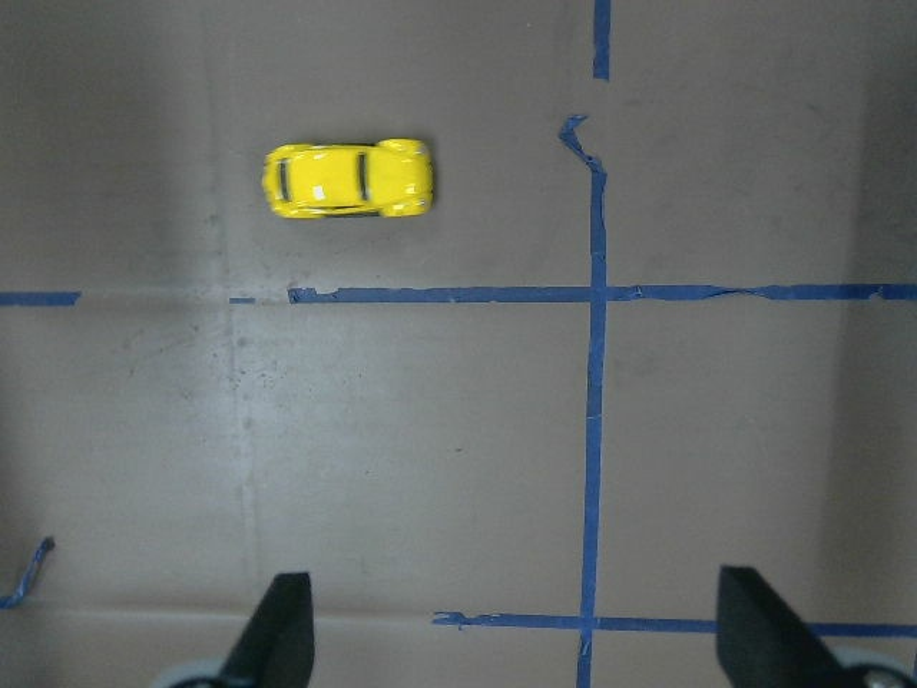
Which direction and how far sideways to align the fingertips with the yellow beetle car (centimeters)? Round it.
left: 11
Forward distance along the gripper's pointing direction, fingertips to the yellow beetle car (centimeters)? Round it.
28
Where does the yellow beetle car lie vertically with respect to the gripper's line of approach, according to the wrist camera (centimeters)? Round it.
up: 14
